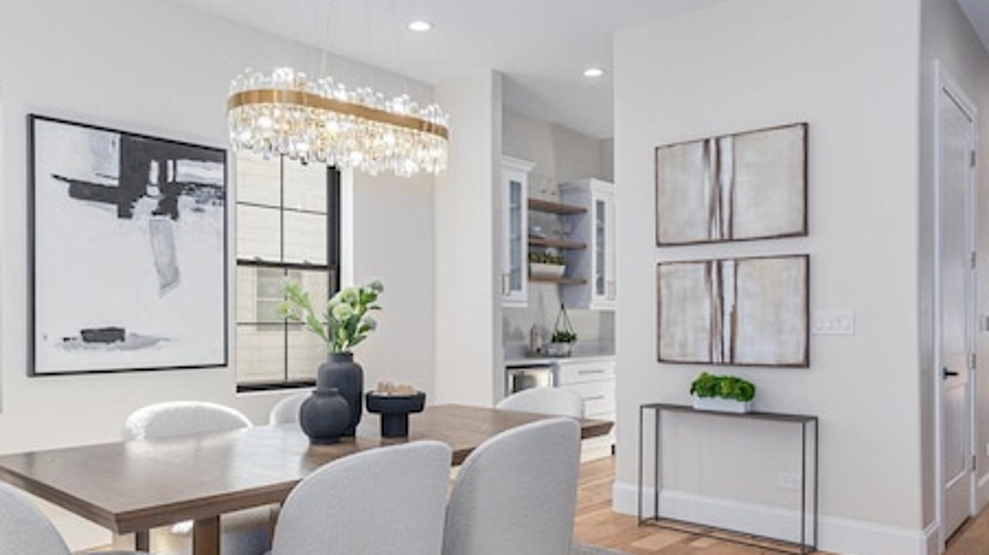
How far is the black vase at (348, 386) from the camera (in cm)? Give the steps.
Endpoints: (349, 350), (349, 435)
True size ≈ 29.4 cm
Size in pixels = 435 - 350 = 85 px
Focal length ≈ 790 px
Distance = focal length × true size / size in pixels = 790 × 29.4 / 85 = 273.2 cm
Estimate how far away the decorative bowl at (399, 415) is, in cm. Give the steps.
Endpoints: (365, 407), (424, 407)
True size ≈ 20.8 cm
Size in pixels = 424 - 365 = 59 px
Distance = focal length × true size / size in pixels = 790 × 20.8 / 59 = 278.5 cm
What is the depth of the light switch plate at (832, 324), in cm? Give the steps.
Endpoints: (810, 322), (854, 322)
True size ≈ 21.3 cm
Size in pixels = 854 - 810 = 44 px
Distance = focal length × true size / size in pixels = 790 × 21.3 / 44 = 382.4 cm
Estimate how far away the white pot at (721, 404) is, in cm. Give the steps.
Endpoints: (690, 401), (752, 406)
True size ≈ 31.2 cm
Size in pixels = √((752 - 690)² + (406 - 401)²) = 62 px
Distance = focal length × true size / size in pixels = 790 × 31.2 / 62 = 397.5 cm
